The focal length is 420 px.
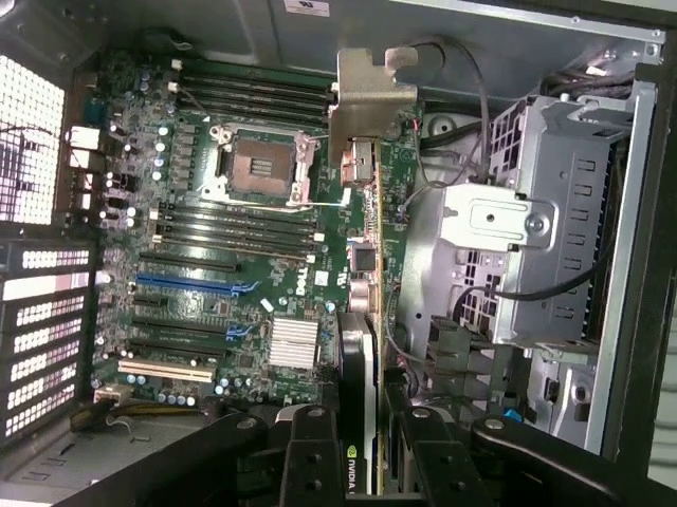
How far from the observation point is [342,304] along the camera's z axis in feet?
1.287

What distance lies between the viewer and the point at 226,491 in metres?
0.092

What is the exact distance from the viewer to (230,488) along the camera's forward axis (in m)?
0.092

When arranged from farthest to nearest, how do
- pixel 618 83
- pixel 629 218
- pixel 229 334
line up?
pixel 229 334 → pixel 618 83 → pixel 629 218

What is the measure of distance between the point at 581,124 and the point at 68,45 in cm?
37.6

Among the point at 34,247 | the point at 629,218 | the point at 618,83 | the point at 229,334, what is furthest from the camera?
the point at 229,334

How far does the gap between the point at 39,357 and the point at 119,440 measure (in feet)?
0.296

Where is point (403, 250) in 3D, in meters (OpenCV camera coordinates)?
(0.062, -0.007, 0.393)

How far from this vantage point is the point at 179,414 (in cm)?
38.2

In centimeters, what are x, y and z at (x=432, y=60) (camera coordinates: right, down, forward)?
(7.4, -15.6, 32.5)

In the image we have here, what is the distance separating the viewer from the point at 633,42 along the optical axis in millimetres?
266

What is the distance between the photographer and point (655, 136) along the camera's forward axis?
9.87 inches

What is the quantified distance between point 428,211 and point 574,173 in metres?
0.128

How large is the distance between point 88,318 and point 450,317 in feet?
1.129

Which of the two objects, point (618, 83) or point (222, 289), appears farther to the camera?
point (222, 289)

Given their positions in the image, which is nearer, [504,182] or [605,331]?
[605,331]

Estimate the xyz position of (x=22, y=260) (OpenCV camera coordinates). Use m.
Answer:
(-0.223, 0.001, 0.291)

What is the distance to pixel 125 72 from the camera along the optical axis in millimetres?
379

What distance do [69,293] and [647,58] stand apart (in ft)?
1.520

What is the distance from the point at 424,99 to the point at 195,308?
0.964 feet

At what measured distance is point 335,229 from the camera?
390 mm

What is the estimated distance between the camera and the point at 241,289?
376mm

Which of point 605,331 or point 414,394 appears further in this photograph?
point 414,394
